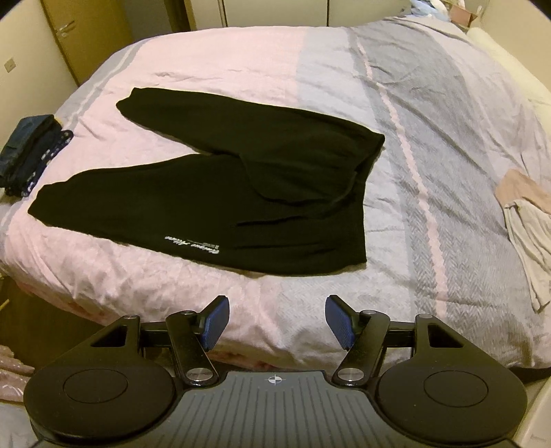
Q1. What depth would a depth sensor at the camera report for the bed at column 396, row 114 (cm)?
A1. 58.8 centimetres

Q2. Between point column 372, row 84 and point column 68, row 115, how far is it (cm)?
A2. 121.4 centimetres

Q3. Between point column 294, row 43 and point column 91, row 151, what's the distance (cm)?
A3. 88.5 centimetres

